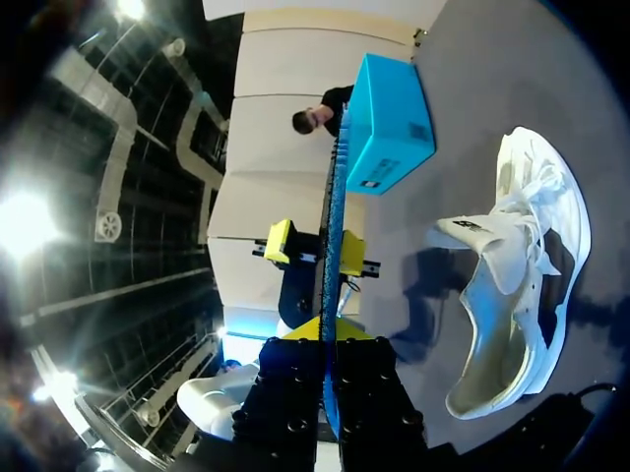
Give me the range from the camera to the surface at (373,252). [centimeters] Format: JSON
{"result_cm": 77.0}
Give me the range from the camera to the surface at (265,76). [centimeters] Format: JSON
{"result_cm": 144.5}
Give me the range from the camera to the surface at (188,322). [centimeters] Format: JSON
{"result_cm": 428.0}
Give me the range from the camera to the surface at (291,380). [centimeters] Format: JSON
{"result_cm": 6.3}
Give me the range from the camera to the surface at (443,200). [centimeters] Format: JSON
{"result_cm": 34.7}
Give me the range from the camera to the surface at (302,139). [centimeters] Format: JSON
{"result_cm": 173.5}
